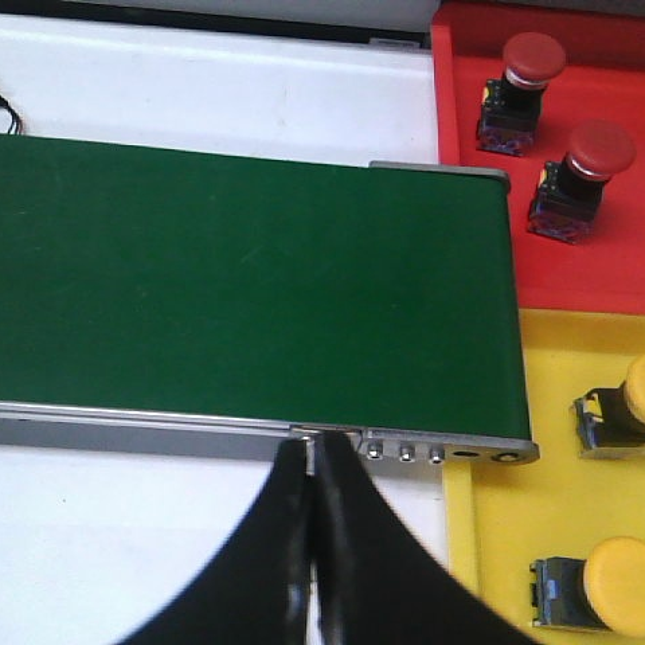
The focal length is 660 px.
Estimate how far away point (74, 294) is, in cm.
32.0
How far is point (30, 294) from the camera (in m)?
0.318
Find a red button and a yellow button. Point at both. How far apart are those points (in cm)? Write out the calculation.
Red button: pixel (534, 54), depth ≈ 40.2 cm
Yellow button: pixel (629, 581), depth ≈ 26.5 cm
Gap in the image plane ≈ 26.1 cm
Depth gap = 40.2 - 26.5 = 13.7 cm
Straight-line distance = sqrt(gap in the image plane^2 + depth gap^2) = sqrt(26.1^2 + 13.7^2) = 29.5 cm
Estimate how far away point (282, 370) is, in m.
0.309
